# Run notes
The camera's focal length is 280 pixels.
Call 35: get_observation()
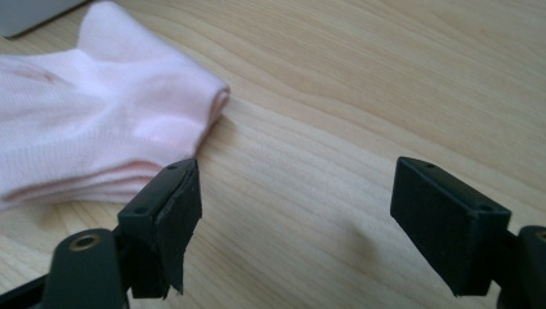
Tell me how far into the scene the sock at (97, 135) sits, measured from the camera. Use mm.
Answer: 116 mm
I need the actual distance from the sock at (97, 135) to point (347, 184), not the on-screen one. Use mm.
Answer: 110 mm
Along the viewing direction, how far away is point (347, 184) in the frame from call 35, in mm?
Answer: 128 mm
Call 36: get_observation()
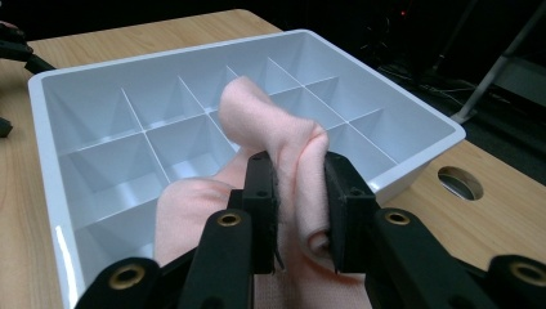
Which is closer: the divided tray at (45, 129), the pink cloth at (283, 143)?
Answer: the pink cloth
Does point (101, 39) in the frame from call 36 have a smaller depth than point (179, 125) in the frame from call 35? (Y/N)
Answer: N
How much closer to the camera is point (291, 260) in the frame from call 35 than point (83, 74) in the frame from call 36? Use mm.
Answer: 142 mm
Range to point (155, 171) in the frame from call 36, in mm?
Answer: 269 mm
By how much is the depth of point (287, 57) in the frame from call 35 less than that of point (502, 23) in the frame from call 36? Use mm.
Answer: 1374 mm
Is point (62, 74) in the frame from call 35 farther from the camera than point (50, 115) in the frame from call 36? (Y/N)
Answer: N
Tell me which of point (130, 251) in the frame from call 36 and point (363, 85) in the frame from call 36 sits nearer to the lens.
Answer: point (130, 251) in the frame from call 36
